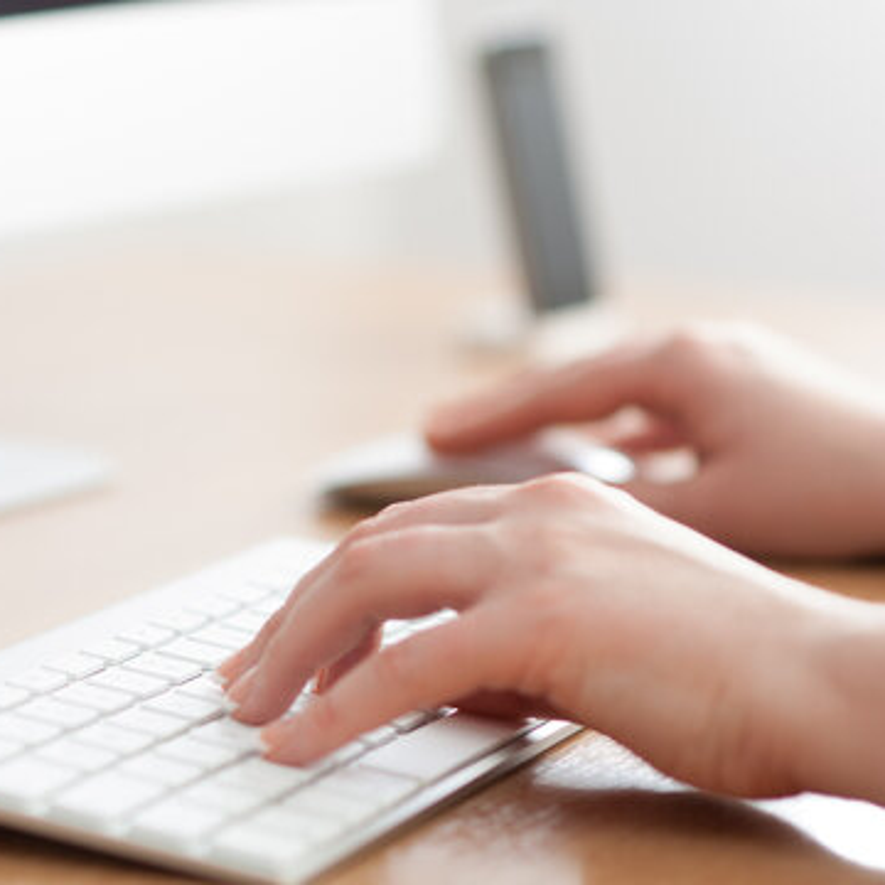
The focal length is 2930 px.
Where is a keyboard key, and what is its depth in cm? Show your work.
Location: (441, 746)
Edge pixels: (360, 763), (529, 726)
Size in the image = √((529 − 360)² + (763 − 726)²) = 173 px
Actual size ≈ 4.1 cm
Distance = focal length × actual size ÷ size in the image = 2930 × 4.1 ÷ 173 = 69.4 cm
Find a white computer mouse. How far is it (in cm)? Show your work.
Location: (460, 470)
Edge pixels: (318, 478), (625, 456)
Size in the image = √((625 − 318)² + (478 − 456)²) = 308 px
Actual size ≈ 9.8 cm
Distance = focal length × actual size ÷ size in the image = 2930 × 9.8 ÷ 308 = 93.2 cm
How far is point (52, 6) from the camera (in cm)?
98.9
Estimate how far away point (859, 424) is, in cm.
87.3
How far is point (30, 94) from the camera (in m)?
0.976
